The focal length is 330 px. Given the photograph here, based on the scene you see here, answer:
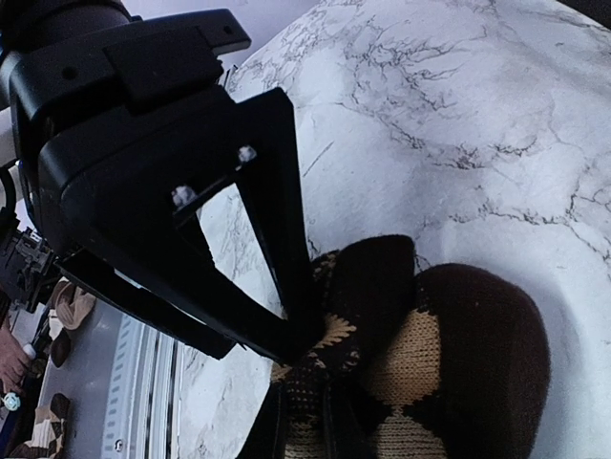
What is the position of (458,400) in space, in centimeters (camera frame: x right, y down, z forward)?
(4.1, 4.4, 7.0)

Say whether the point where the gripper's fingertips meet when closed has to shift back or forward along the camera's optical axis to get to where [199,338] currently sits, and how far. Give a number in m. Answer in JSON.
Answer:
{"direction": "forward", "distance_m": 0.029}

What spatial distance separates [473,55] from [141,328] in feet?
0.987

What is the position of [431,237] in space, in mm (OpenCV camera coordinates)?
(49, 4, 115)

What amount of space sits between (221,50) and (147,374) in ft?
0.712

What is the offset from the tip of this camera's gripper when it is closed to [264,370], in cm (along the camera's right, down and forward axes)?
(-1.6, 1.1, 4.2)

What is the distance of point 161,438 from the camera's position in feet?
0.525

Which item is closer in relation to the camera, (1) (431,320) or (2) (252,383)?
(1) (431,320)

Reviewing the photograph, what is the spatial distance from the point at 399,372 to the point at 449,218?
6.0 cm

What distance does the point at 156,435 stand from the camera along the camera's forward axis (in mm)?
164

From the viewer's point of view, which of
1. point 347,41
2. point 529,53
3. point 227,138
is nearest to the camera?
point 227,138

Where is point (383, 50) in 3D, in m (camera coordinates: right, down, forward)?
(0.061, -0.126, 0.207)

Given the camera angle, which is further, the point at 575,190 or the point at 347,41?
the point at 347,41

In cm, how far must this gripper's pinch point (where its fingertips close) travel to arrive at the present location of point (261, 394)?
4.4

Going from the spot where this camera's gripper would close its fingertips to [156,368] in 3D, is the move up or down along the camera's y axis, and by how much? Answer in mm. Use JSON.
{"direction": "down", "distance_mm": 46}

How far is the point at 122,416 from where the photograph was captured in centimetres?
19.9

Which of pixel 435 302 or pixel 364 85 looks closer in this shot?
pixel 435 302

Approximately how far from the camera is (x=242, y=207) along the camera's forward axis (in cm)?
22.2

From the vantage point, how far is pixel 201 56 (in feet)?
0.223

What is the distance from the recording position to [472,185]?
113 mm

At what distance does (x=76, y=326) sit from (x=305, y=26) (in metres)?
0.508

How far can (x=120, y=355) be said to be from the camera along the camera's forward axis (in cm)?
24.9

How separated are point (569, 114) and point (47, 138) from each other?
0.165 meters

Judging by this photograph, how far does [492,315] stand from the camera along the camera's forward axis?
7.5 centimetres

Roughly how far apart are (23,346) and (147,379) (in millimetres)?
802

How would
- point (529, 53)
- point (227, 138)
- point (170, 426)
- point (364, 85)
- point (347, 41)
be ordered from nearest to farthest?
1. point (227, 138)
2. point (529, 53)
3. point (170, 426)
4. point (364, 85)
5. point (347, 41)

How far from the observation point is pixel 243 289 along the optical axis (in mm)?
176
